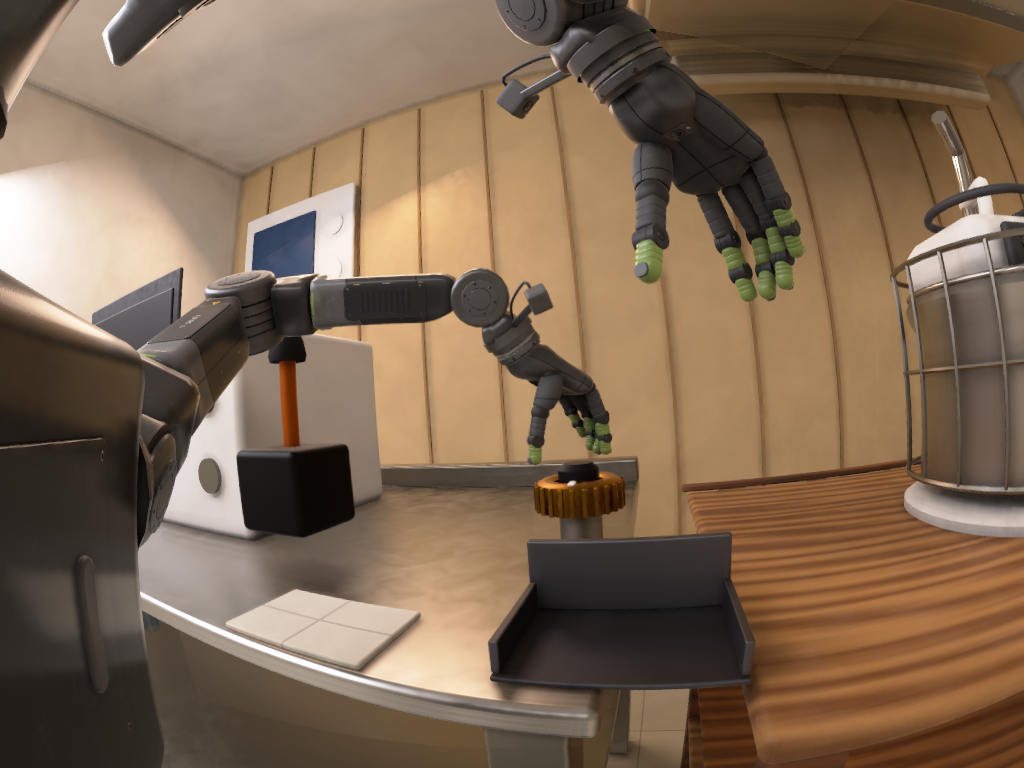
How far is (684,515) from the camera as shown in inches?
80.87

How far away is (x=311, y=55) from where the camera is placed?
1.887 metres

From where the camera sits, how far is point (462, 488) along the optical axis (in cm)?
122.5

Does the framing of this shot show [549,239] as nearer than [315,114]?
Yes

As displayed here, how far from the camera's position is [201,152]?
250.2 centimetres

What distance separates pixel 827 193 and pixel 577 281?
4.677 ft

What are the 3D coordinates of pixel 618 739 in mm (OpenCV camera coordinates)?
(312, 1042, 1056)

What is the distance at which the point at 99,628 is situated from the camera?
104 mm

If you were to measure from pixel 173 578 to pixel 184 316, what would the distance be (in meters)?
0.383

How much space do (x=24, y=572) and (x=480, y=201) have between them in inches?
100.34

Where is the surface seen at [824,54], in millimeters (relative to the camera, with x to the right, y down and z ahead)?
(1505, -1586, 1469)

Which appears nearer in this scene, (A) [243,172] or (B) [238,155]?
(B) [238,155]

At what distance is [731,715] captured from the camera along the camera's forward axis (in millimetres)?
628

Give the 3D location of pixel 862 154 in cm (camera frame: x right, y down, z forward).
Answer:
(187.4, -122.7, 176.6)

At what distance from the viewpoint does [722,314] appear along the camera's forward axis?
2.024 meters

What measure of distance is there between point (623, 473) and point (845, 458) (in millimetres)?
1521

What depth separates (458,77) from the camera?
230.0cm

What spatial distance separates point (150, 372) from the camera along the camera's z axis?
277 millimetres

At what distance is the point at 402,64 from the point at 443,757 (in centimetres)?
296.4

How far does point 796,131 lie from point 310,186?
300.4cm

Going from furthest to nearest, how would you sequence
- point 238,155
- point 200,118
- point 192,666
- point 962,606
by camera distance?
point 238,155 > point 200,118 > point 192,666 > point 962,606

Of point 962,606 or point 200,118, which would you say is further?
point 200,118

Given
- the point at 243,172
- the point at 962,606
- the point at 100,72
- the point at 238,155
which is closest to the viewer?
the point at 962,606
